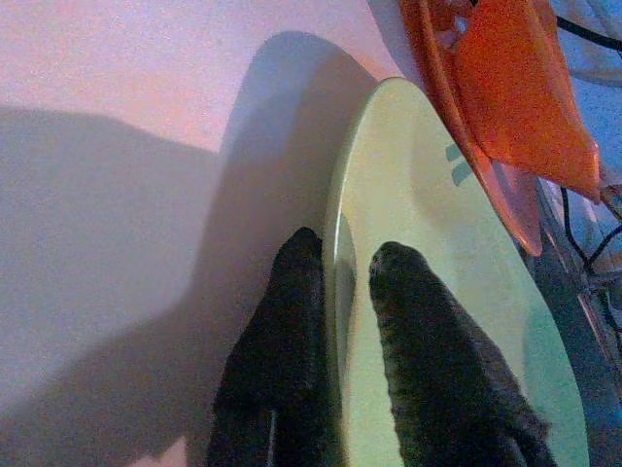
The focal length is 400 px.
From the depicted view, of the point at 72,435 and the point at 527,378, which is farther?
the point at 527,378

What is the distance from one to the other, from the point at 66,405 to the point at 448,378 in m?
0.06

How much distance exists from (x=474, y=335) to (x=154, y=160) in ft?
0.24

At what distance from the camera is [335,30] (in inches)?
5.98

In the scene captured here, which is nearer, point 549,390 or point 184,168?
point 184,168

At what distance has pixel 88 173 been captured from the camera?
0.08m

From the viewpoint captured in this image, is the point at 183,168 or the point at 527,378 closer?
the point at 183,168

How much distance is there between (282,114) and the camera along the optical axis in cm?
11.9

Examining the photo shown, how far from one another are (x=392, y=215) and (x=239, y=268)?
0.240ft

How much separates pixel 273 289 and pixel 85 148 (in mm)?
46

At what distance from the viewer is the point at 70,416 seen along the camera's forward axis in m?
0.07

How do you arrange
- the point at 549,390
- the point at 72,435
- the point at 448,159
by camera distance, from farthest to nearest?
the point at 549,390
the point at 448,159
the point at 72,435

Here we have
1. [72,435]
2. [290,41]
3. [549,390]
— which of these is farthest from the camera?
[549,390]

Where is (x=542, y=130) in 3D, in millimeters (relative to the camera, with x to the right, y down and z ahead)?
(119, -55, 203)

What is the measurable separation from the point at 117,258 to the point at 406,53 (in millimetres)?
177

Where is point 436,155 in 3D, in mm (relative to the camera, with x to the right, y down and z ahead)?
(55, -36, 175)

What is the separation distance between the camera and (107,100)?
3.20 inches

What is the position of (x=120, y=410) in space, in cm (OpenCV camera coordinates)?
(-3.4, 3.1, 7.0)

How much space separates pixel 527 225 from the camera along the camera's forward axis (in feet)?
0.91

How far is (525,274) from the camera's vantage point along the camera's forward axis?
226 mm

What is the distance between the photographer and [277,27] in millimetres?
126

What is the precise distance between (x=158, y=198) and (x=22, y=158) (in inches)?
0.97

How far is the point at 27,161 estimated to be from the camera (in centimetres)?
6.9
